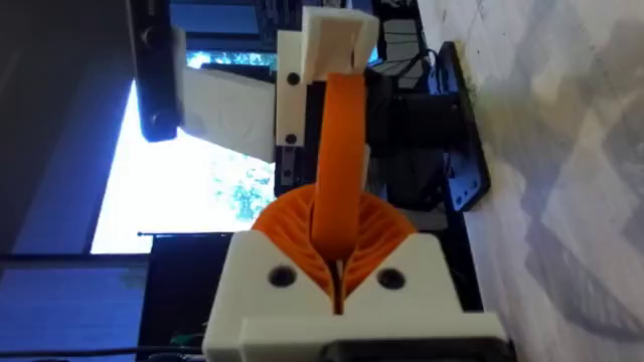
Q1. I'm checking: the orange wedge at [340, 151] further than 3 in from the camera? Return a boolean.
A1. true

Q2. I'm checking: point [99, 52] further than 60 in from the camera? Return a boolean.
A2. true

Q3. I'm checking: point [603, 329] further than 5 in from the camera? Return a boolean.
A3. true

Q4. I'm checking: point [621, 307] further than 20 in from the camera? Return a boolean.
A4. false

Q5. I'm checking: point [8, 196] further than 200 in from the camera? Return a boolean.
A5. false

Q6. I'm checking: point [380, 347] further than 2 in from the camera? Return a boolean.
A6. true

